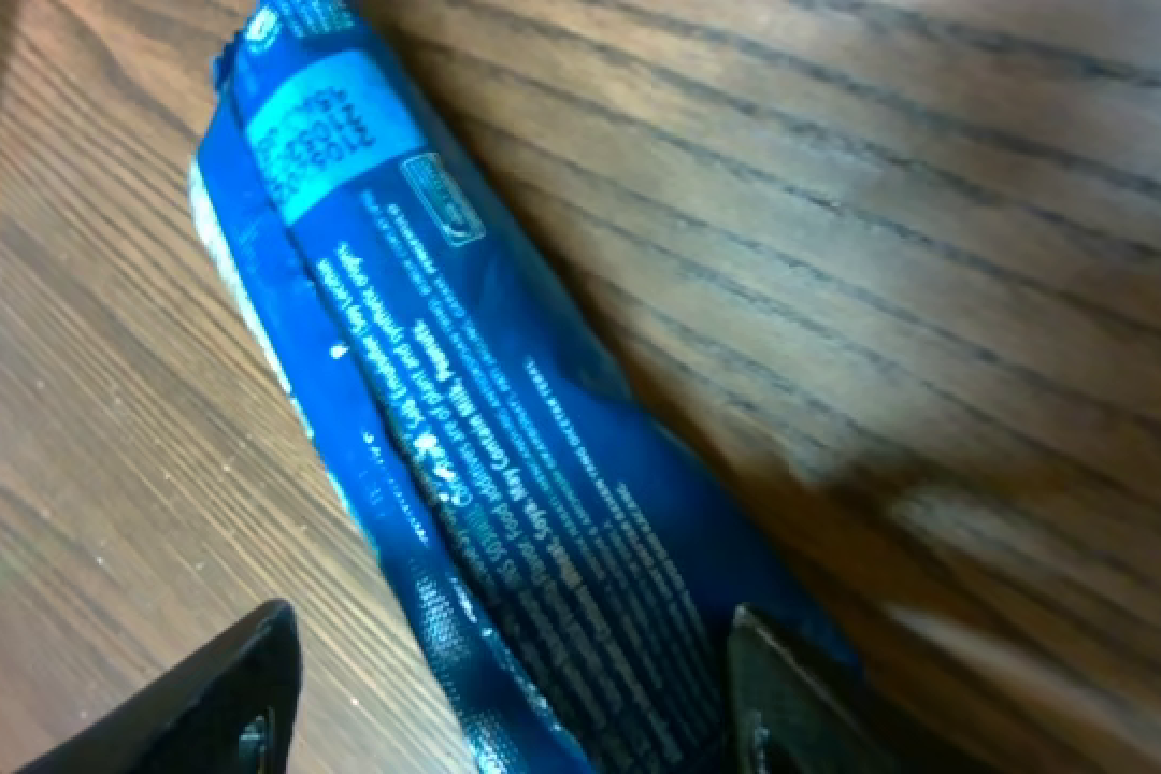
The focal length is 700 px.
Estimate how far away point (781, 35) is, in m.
0.091
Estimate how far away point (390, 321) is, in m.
0.094
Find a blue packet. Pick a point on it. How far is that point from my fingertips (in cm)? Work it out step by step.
Where the fingertips would meet: pixel (506, 640), depth: about 9.5 cm
Blue packet: pixel (572, 555), depth: about 8.9 cm
Ahead = object depth - fingertip depth = 8.9 - 9.5 = -0.6 cm
Right of the fingertips: about 0.9 cm
Down from the fingertips: about -1.3 cm
Straight-line distance = sqrt(ahead^2 + right^2 + down^2) = sqrt((-0.6)^2 + 0.9^2 + (-1.3)^2) = 1.7 cm
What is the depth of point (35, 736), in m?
0.294
